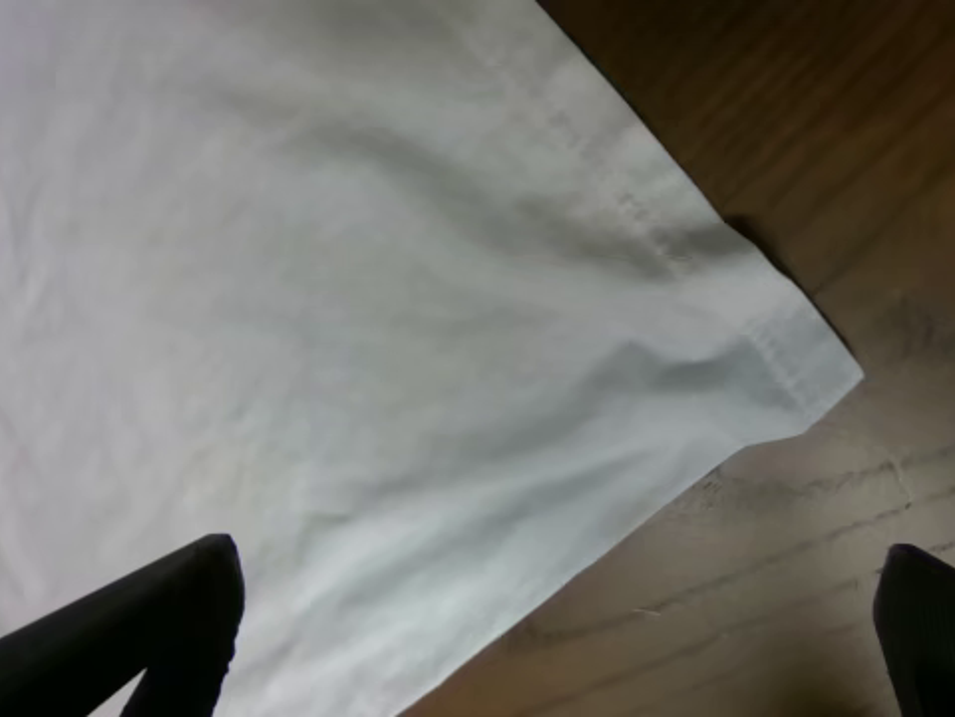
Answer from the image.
lateral correction for the white cloth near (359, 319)	Left.
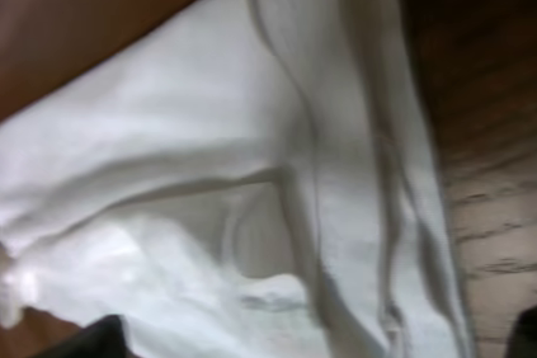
lateral correction for the white cloth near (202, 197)	Left.
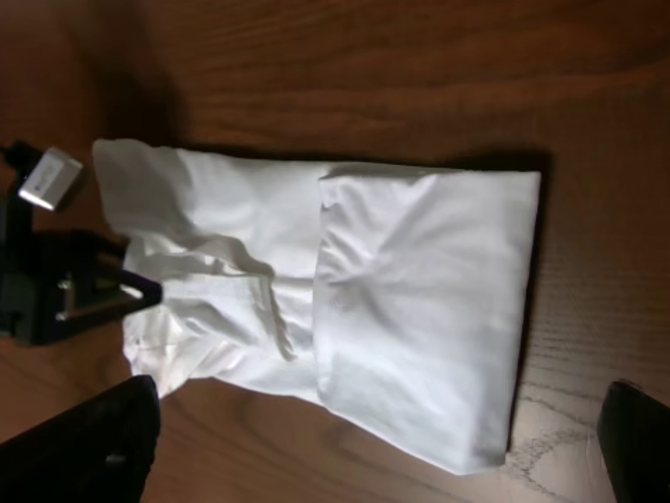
lateral correction for the white cloth near (342, 267)	Left.
